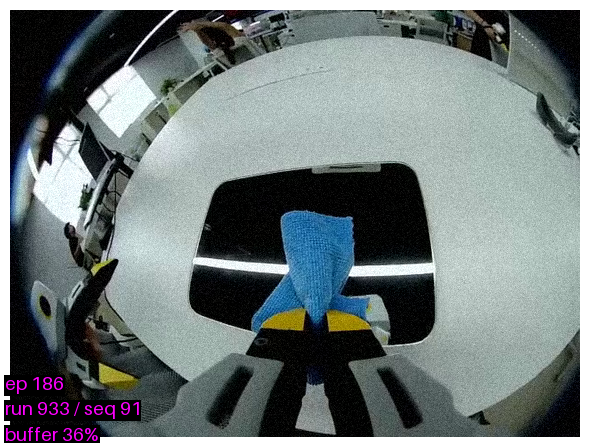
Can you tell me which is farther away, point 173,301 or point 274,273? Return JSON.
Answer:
{"result": "point 173,301"}
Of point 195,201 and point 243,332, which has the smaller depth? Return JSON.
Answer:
{"result": "point 243,332"}
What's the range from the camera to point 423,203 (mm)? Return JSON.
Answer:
{"result_mm": 137}
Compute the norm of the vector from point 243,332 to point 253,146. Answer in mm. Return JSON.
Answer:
{"result_mm": 228}
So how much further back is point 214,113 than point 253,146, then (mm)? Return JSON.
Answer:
{"result_mm": 119}
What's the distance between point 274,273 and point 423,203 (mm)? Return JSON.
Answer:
{"result_mm": 141}
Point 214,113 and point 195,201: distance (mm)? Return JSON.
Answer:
{"result_mm": 282}
